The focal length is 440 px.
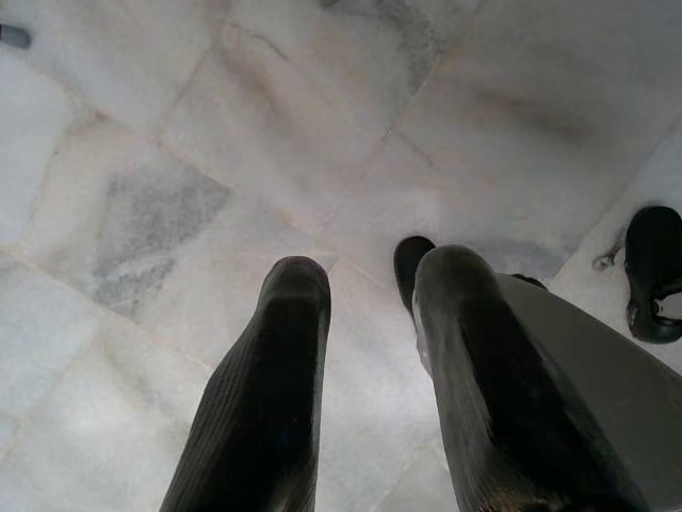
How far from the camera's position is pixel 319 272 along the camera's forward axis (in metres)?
0.10

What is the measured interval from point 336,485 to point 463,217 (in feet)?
1.46

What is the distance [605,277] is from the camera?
62.6 centimetres

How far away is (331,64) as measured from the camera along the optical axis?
0.62 m

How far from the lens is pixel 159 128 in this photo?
62.2 centimetres

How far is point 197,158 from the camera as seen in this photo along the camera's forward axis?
0.62m

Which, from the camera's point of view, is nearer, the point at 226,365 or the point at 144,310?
the point at 226,365

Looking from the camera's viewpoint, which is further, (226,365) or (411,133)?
(411,133)

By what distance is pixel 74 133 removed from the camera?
62.6 centimetres

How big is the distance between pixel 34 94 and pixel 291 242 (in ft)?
1.41

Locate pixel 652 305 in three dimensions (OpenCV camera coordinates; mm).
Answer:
(432, 71, 604)

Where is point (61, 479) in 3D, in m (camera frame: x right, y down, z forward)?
(-0.445, 0.353, 0.677)

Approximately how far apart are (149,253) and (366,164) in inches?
13.49

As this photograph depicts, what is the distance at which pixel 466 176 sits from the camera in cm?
61.8

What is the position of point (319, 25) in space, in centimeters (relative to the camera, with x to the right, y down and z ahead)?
(-3.6, -32.7, 61.3)

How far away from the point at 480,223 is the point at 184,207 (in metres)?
0.43

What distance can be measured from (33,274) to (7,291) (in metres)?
0.05

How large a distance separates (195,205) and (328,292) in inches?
22.56

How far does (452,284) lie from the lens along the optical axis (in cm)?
8.6

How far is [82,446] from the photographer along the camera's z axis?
670 millimetres

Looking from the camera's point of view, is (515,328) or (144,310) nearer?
(515,328)
